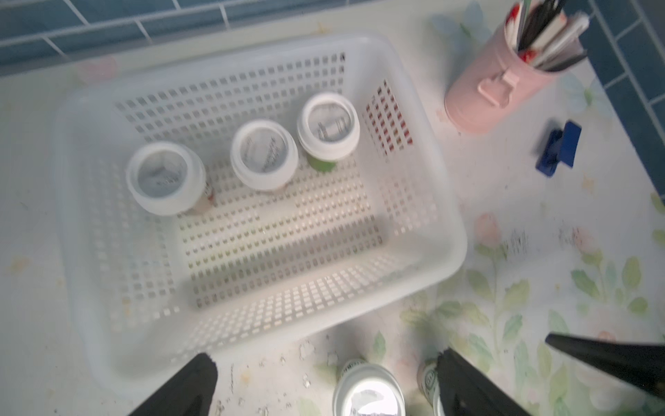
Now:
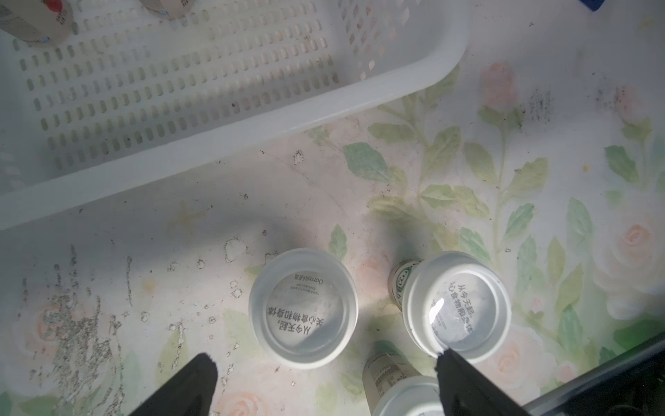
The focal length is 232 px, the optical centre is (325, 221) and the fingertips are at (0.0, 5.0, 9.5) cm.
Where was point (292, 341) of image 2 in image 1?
out of view
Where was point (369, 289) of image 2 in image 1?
[403, 382]
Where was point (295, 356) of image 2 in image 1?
out of view
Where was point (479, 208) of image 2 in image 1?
[481, 318]
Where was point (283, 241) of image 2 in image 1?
[340, 343]
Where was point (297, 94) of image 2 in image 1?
[351, 240]
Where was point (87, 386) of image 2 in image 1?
out of view
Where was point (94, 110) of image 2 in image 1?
[222, 254]
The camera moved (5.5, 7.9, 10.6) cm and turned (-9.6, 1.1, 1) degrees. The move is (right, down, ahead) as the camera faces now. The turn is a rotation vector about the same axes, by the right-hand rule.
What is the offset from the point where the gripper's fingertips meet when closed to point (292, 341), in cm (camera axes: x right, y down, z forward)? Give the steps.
In image 1: out of view, so can't triangulate
Depth ≈ 14.8 cm
Right of the camera ≈ -2.1 cm
Down from the camera ≈ 7.1 cm
From the fingertips = (right, down, depth) - fingertips = (-2.1, 7.1, 14.8) - (0.0, 5.0, 9.5) = (-2.1, 2.1, 5.3) cm
Between the fingers? no
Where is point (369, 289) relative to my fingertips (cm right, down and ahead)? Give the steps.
In image 1: (403, 382)
Lens distortion: small, but non-square pixels can throw off triangulation
Depth ≈ 22.6 cm
Right of the camera ≈ 4.2 cm
Down from the camera ≈ 6.2 cm
From the fingertips = (right, down, depth) - fingertips = (4.2, 6.2, 22.6) - (0.0, 5.0, 9.5) = (4.2, 1.2, 13.1) cm
Between the fingers? no
